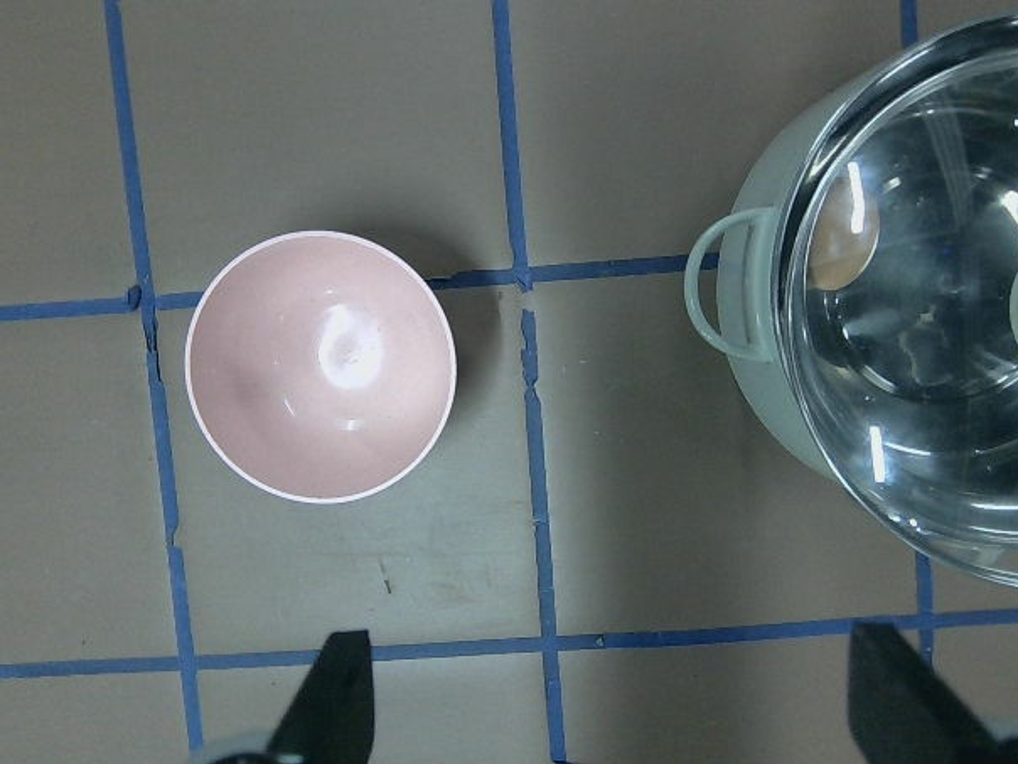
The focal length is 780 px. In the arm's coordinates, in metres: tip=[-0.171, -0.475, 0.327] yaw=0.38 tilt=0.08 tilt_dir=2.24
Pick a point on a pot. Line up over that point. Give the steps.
Pot: pixel (894, 326)
Where the gripper would land: (580, 437)
Error right in the image ~ 0.178 m
Error up in the image ~ 0.066 m
Image right, in the arm's axes = (cos(yaw), sin(yaw)) = (cos(0.38), sin(0.38)) = (0.929, 0.371)
Image up, in the arm's axes = (-sin(yaw), cos(yaw)) = (-0.371, 0.929)
Move = error right * image right + error up * image up = 0.178 * (0.929, 0.371) + 0.066 * (-0.371, 0.929) = (0.141, 0.127) m
Target = tip + move = (-0.171, -0.475) + (0.141, 0.127) = (-0.030, -0.348) m
Distance to move = sqrt(0.141**2 + 0.127**2) = 0.190 m
Already lined up (within 0.02 m)? 0.190 >= 0.02, so no
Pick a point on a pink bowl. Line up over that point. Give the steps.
Pink bowl: pixel (321, 363)
Where the gripper would land: (580, 437)
Error right in the image ~ -0.160 m
Error up in the image ~ 0.051 m
Image right, in the arm's axes = (cos(yaw), sin(yaw)) = (cos(0.38), sin(0.38)) = (0.929, 0.371)
Image up, in the arm's axes = (-sin(yaw), cos(yaw)) = (-0.371, 0.929)
Move = error right * image right + error up * image up = -0.160 * (0.929, 0.371) + 0.051 * (-0.371, 0.929) = (-0.168, -0.012) m
Target = tip + move = (-0.171, -0.475) + (-0.168, -0.012) = (-0.339, -0.487) m
Distance to move = sqrt((-0.168)**2 + (-0.012)**2) = 0.168 m
Already lined up (within 0.02 m)? 0.168 >= 0.02, so no
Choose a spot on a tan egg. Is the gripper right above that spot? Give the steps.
Tan egg: pixel (845, 238)
Where the gripper would land: (580, 437)
Error right in the image ~ 0.147 m
Error up in the image ~ 0.114 m
Image right, in the arm's axes = (cos(yaw), sin(yaw)) = (cos(0.38), sin(0.38)) = (0.929, 0.371)
Image up, in the arm's axes = (-sin(yaw), cos(yaw)) = (-0.371, 0.929)
Move = error right * image right + error up * image up = 0.147 * (0.929, 0.371) + 0.114 * (-0.371, 0.929) = (0.094, 0.160) m
Target = tip + move = (-0.171, -0.475) + (0.094, 0.160) = (-0.077, -0.315) m
Distance to move = sqrt(0.094**2 + 0.160**2) = 0.186 m
Lined up (within 0.02 m)? 0.186 >= 0.02, so no
